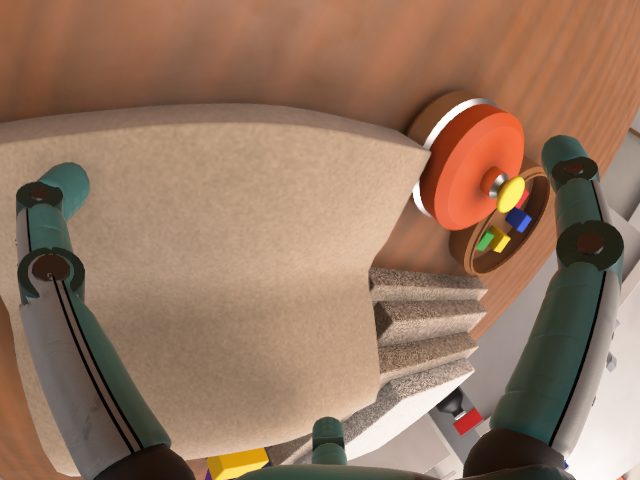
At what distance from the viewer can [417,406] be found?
0.374 m

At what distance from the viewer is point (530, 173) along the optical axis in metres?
0.309

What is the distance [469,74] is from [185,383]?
32.2cm

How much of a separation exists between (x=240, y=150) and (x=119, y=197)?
6.5 centimetres

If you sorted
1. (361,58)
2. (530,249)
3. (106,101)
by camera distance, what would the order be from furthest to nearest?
(530,249), (361,58), (106,101)

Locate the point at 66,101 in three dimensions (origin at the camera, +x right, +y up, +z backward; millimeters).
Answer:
(-137, 75, -127)

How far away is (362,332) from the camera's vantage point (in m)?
0.260

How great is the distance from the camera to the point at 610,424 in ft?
4.084

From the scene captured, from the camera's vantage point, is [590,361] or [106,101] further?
[106,101]

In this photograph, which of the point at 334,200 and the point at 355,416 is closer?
the point at 334,200

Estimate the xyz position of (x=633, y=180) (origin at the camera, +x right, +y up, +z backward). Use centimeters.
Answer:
(210.5, 40.0, -143.8)

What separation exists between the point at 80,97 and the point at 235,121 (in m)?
0.093

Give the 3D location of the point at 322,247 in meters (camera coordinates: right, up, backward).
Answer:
(0.002, -0.005, -0.216)

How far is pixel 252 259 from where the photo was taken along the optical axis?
7.65 inches

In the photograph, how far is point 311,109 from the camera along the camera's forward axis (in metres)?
0.200

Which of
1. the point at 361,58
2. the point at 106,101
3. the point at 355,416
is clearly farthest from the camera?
the point at 355,416

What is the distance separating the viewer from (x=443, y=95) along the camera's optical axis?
0.225 metres

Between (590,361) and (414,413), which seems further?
(414,413)

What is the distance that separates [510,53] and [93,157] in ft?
1.089

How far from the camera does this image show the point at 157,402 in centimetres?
17.9

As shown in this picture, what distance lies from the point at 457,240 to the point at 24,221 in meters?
0.381

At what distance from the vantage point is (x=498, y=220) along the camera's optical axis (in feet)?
1.317

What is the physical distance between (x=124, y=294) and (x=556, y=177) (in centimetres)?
22.4
